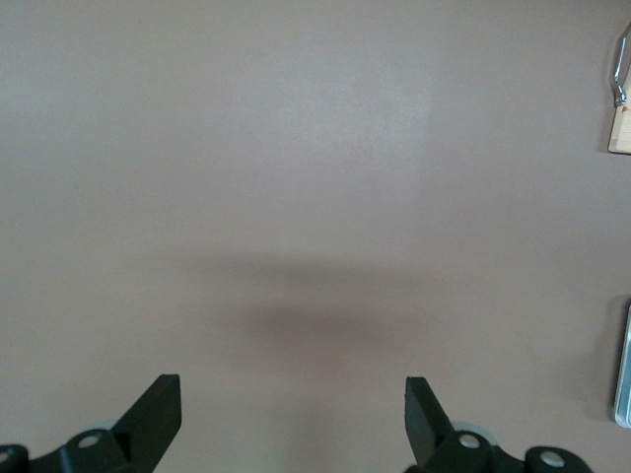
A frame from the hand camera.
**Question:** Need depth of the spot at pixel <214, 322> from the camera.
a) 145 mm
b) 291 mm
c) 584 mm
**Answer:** c

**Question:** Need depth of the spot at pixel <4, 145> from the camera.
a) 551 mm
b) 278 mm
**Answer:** a

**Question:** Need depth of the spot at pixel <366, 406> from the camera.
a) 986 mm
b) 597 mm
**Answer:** b

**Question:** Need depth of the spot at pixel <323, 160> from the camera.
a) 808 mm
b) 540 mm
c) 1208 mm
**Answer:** b

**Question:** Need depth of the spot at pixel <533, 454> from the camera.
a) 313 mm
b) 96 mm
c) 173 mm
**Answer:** b

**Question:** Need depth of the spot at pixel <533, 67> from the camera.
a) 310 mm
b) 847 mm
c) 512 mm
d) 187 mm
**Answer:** c

